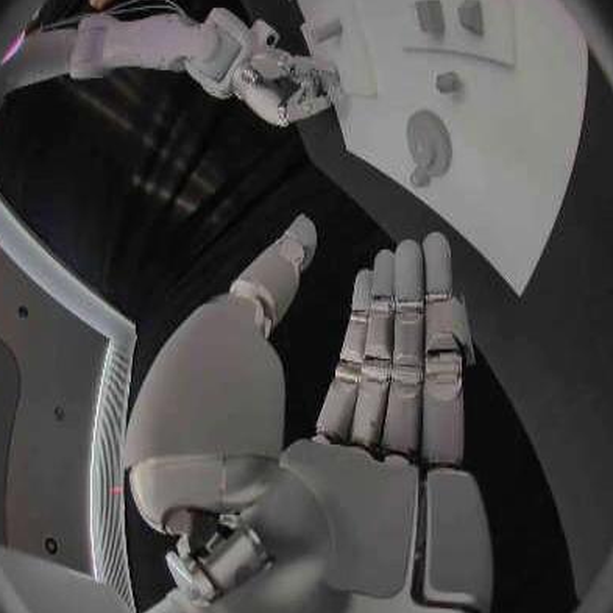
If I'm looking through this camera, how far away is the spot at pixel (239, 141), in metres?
0.700 metres.
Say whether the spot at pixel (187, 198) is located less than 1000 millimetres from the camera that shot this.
Yes.
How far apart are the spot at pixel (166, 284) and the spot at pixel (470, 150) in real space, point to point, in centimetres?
126.8 centimetres.
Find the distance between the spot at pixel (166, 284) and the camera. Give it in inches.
40.3 inches.
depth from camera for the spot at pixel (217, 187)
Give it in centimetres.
79.5 centimetres.
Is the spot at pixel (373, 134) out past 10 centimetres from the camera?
Yes.
